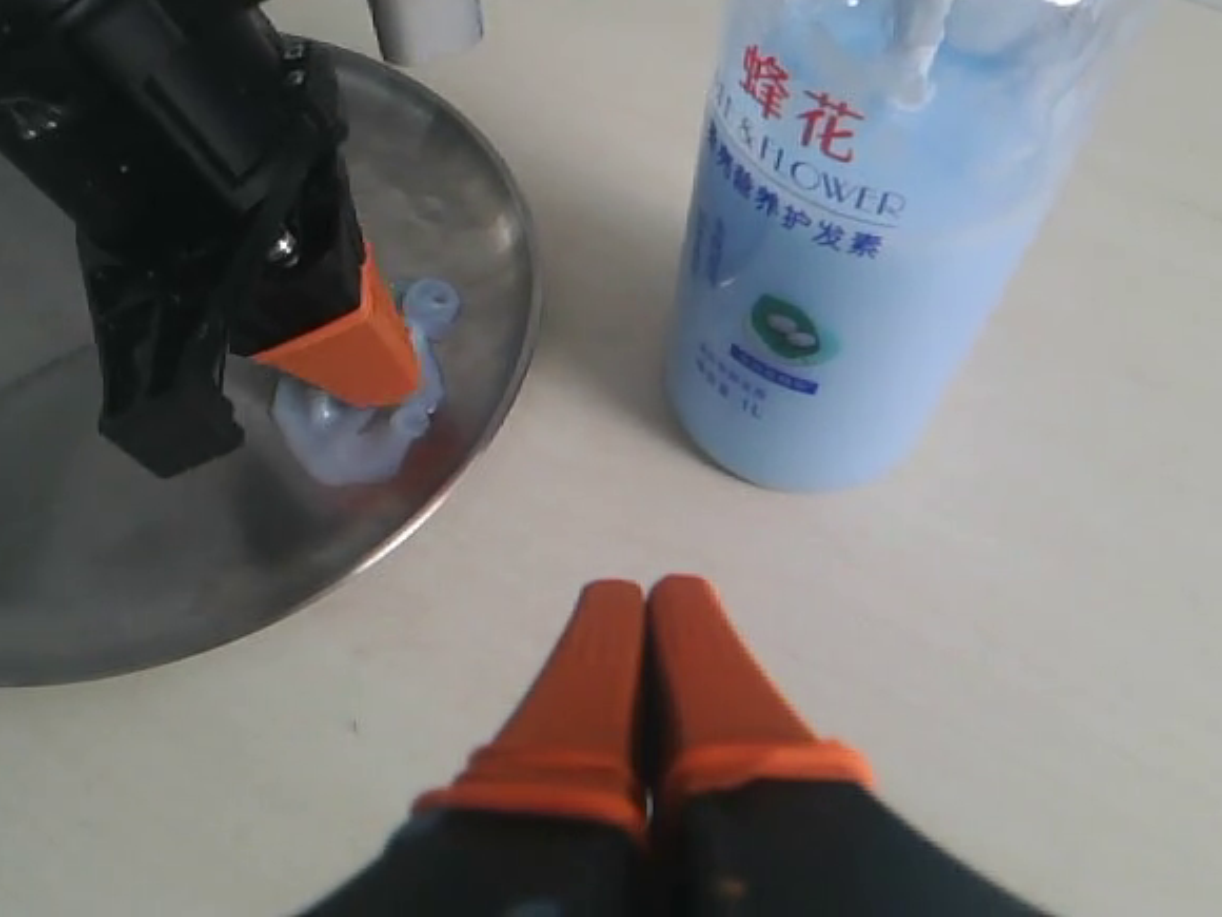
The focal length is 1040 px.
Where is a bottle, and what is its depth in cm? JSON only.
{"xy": [919, 53], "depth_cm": 20.2}
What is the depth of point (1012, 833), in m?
0.275
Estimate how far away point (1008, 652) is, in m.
0.304
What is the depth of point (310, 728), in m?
0.281
